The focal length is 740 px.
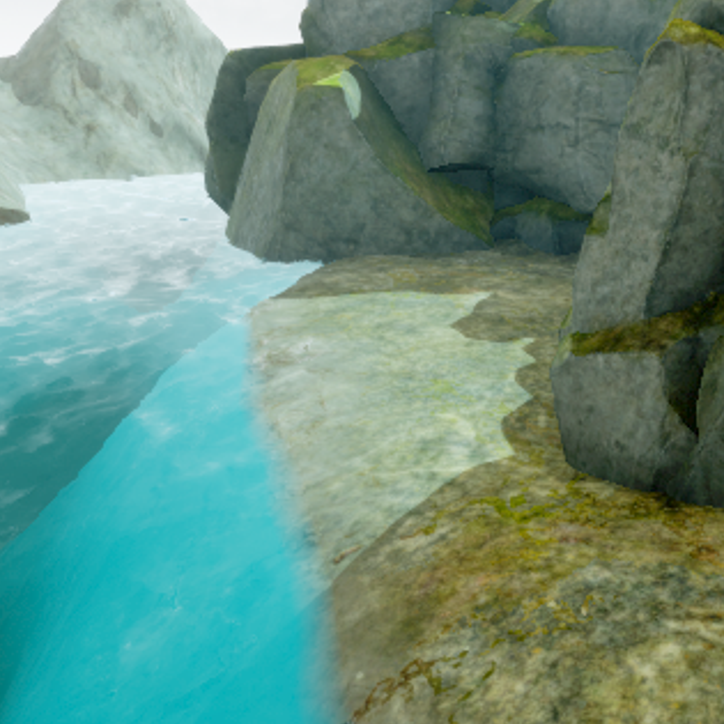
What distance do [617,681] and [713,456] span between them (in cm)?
285

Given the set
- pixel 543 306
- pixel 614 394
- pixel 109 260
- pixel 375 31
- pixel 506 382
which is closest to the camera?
pixel 614 394

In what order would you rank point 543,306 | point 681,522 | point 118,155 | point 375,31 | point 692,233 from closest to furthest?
point 681,522, point 692,233, point 543,306, point 375,31, point 118,155

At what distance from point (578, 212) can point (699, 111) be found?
602 inches

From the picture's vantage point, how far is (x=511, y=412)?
34.1 ft

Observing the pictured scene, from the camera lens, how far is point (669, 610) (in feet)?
17.1

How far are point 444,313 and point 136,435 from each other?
6.43 m

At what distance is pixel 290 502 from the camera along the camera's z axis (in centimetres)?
907

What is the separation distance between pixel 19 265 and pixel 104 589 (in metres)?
22.7

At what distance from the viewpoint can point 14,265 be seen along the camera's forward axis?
2938 cm

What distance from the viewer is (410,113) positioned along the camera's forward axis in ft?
77.7

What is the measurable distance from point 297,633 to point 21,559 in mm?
9693

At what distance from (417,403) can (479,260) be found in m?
11.2

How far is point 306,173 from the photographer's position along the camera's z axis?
22210mm

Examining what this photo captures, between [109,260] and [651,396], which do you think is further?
[109,260]

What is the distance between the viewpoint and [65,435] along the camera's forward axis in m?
24.4

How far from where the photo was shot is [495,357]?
1292 cm

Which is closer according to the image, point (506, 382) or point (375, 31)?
point (506, 382)

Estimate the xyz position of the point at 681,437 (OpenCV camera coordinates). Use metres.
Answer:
(3.23, 0.77, 6.94)

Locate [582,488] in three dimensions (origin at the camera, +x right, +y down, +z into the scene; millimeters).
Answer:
(2434, 1386, 7712)

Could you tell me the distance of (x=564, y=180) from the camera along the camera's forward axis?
21.5 m

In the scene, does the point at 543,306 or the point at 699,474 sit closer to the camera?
the point at 699,474

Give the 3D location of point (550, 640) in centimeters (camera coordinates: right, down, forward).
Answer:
(142, 207, 528)
